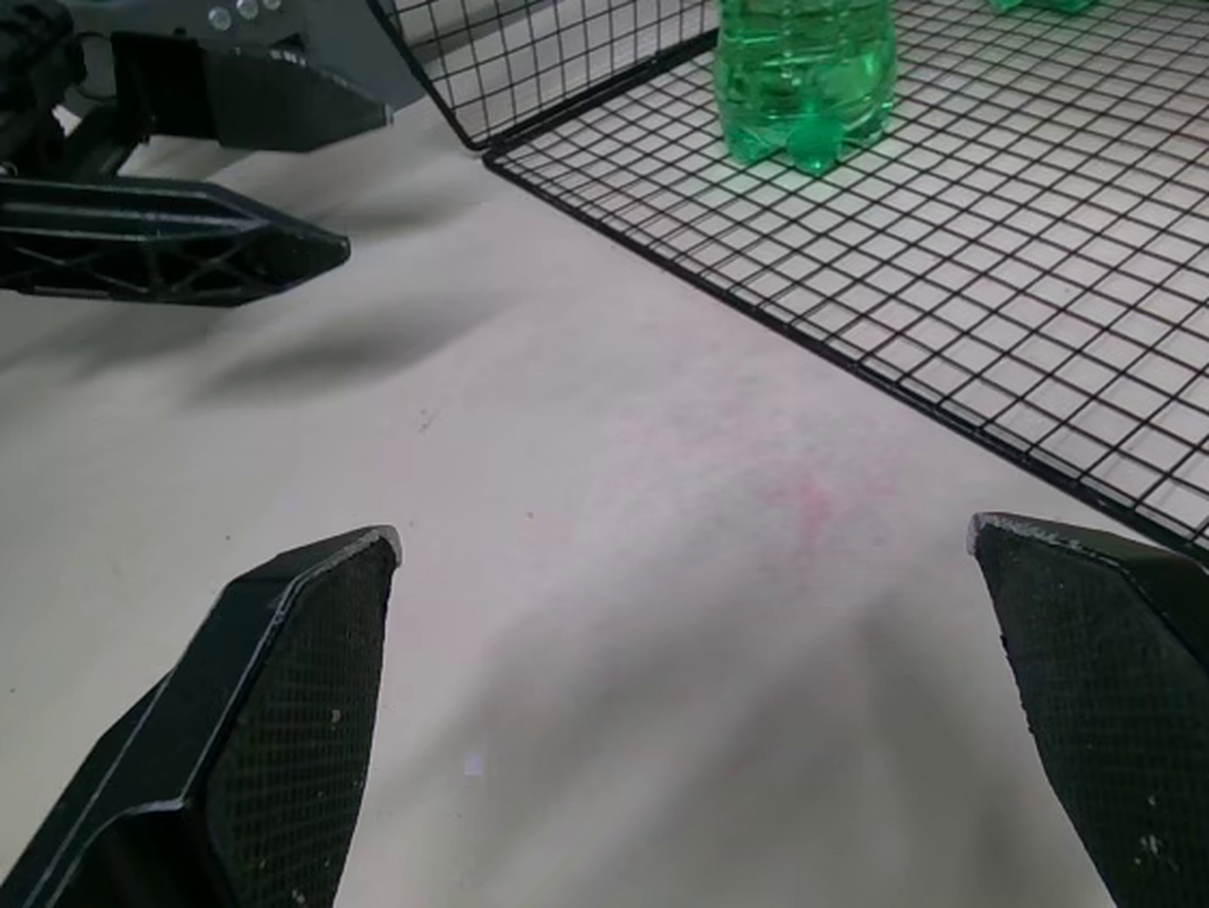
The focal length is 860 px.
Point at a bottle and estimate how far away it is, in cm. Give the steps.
Position in the image: (803, 61)
Edge pixels: (715, 86), (891, 86)
Apparent size = 891 - 715 = 176 px
Physical size ≈ 5.7 cm
Distance = focal length * physical size / apparent size = 860 * 5.7 / 176 = 27.9 cm
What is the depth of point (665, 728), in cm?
16.1
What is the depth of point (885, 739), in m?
0.152
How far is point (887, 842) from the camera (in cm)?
14.0
